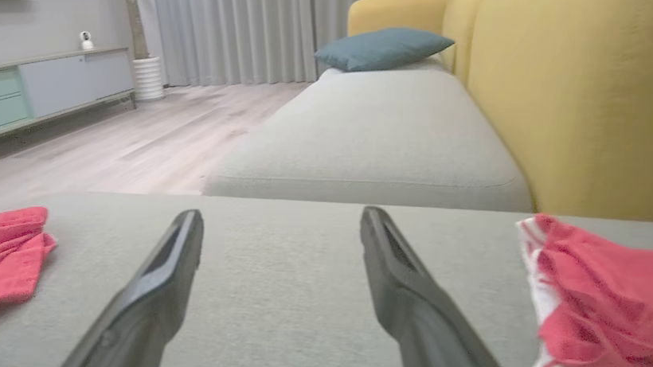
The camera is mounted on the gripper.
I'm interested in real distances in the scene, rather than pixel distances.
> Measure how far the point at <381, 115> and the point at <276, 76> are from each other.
3.212 m.
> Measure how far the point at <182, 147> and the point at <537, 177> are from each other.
1.752 m.
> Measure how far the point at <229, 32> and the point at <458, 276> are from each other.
3.982 m.
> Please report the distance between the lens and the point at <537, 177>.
0.659 m.
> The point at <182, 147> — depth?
2.018 m.
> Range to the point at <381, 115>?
0.892 m.
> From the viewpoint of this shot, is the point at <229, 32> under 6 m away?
Yes.
